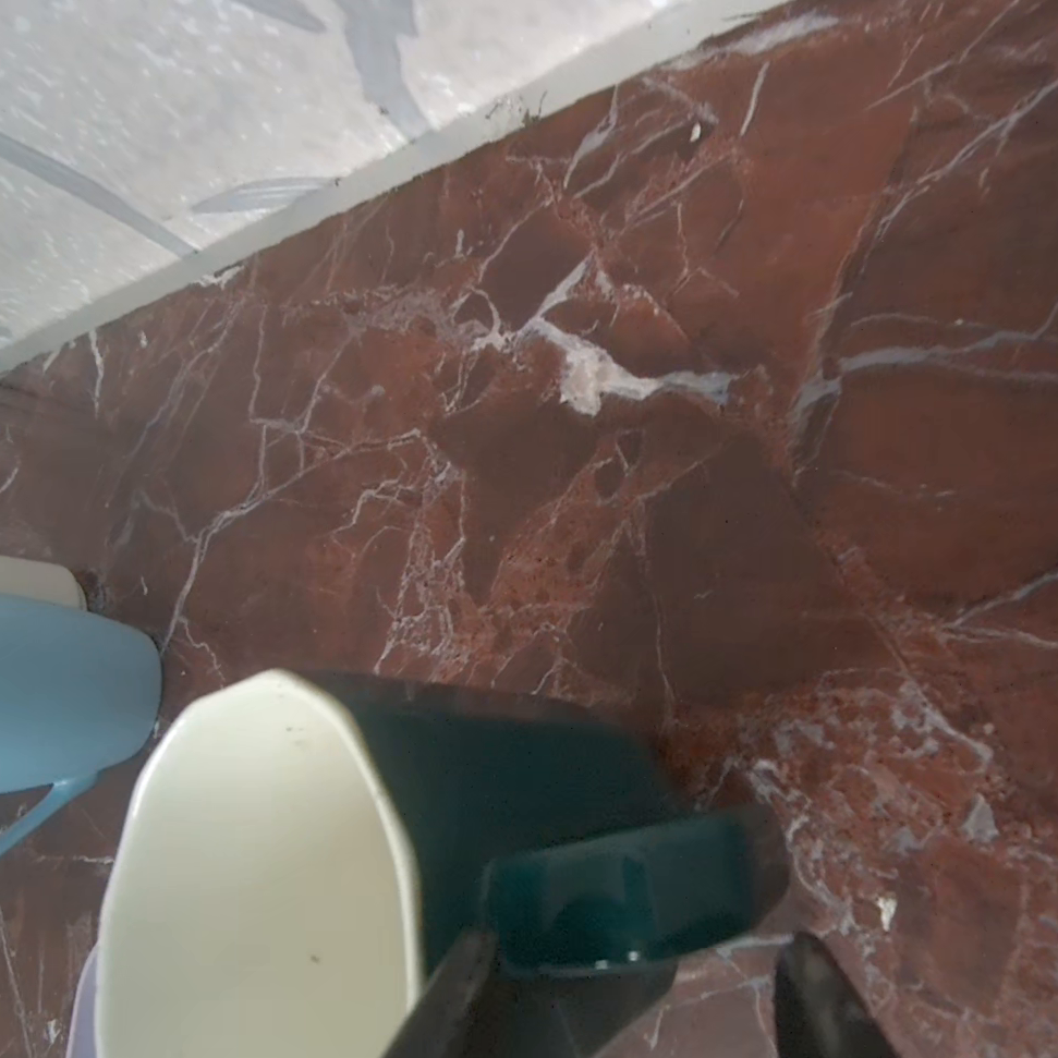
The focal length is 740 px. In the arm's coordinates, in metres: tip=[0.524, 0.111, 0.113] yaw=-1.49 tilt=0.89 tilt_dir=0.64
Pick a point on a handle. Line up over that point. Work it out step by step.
Handle: pixel (644, 895)
Going straight down, the gripper lands at: (624, 962)
Error right in the picture ≈ 0.003 m
Error up in the picture ≈ 0.008 m
Picture right, in the arm's axes = (cos(yaw), sin(yaw)) = (cos(-1.49), sin(-1.49)) = (0.081, -0.997)
Picture up, in the arm's axes = (-sin(yaw), cos(yaw)) = (0.997, 0.081)
Move = error right × picture right + error up × picture up = 0.003 × (0.081, -0.997) + 0.008 × (0.997, 0.081) = (0.008, -0.002) m
Goal = tip + move = (0.524, 0.111) + (0.008, -0.002) = (0.532, 0.109) m
Distance to move = √(0.008² + (-0.002)²) = 0.008 m
Already lined up (within 0.02 m)? 0.008 < 0.02, so yes
